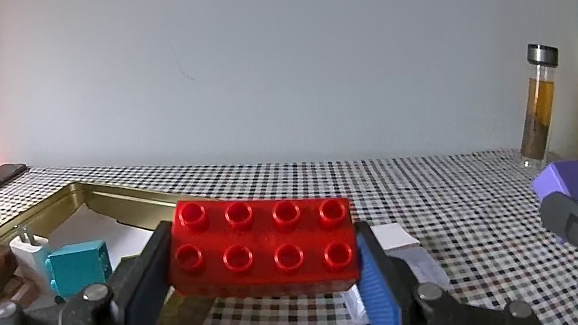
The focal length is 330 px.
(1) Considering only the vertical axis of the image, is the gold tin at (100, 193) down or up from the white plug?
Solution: up
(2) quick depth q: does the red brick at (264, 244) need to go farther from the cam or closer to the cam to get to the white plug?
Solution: farther
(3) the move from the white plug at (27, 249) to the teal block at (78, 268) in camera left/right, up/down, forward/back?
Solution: right by 2.1 in / down by 0.2 in / back by 0.3 in
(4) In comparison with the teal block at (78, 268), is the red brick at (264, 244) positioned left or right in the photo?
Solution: right
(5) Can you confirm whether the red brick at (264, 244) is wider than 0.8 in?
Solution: yes
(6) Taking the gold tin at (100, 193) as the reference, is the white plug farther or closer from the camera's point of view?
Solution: closer
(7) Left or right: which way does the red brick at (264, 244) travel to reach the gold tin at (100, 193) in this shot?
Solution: left
